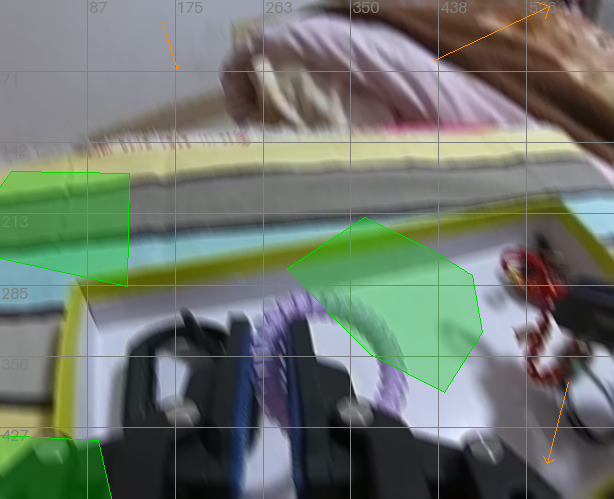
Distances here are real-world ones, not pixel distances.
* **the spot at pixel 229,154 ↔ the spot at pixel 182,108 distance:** 105.3cm
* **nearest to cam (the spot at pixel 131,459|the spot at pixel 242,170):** the spot at pixel 131,459
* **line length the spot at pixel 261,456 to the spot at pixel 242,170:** 18.6cm
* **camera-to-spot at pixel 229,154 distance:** 29.0cm
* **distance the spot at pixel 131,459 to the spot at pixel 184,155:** 25.7cm
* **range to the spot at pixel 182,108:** 122.2cm
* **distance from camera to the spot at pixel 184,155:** 28.7cm
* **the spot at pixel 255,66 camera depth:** 55.5cm
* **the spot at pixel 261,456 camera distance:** 15.0cm
